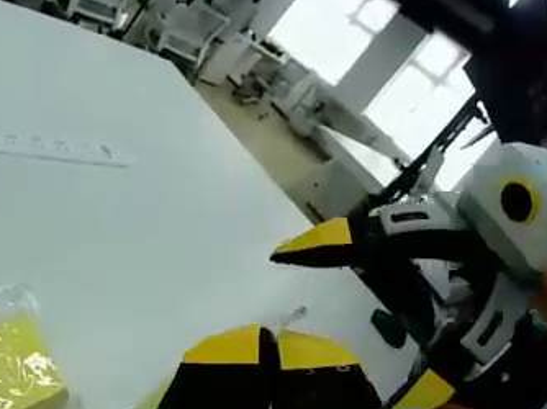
Operator: How do the surface at [284, 162] and the surface at [95, 308] compare, which is closer to the camera?
Robot: The surface at [95, 308] sits closer.
Operator: Report the point-to-point distance between the surface at [146, 290] and the surface at [369, 85].
Robot: Roughly 504.5 cm in a straight line.
Operator: what is distance between the surface at [246, 136] and the surface at [284, 162]
Robot: I get 50.1 cm.
Operator: Please verify whether the lens is less than 60 cm from the surface at [146, 290]. Answer yes or no.
Robot: yes
Operator: whether the surface at [180, 197] is farther from the viewer than the surface at [246, 136]
Answer yes or no.
Robot: no
